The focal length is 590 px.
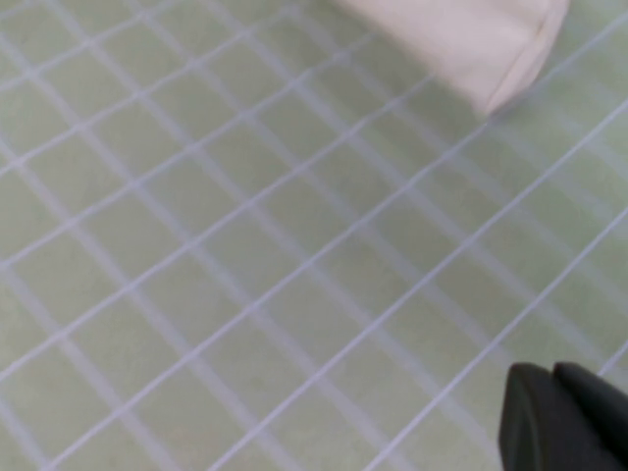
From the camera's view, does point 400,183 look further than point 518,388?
Yes

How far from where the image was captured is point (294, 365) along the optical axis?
0.299 meters

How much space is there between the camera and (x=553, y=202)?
0.361 metres

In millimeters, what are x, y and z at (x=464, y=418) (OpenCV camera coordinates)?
(76, 85, 298)

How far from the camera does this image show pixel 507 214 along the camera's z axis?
35.3 cm

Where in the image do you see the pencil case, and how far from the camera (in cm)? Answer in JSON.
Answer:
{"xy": [471, 40], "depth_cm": 33.5}

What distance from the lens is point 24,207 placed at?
0.318 m

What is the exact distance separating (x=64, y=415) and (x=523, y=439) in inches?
9.27

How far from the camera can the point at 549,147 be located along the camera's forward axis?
0.379 m

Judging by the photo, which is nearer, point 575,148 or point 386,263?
point 386,263

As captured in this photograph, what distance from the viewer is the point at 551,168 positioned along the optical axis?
1.221 ft

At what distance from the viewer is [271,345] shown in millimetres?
302

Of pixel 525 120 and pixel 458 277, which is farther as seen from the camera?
pixel 525 120

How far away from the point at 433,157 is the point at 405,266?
7.7 cm

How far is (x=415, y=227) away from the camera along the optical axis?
1.121 feet

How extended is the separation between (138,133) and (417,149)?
166 mm

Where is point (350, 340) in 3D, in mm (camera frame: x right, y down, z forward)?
(20, 48, 308)

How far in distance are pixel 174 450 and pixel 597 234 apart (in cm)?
26.6
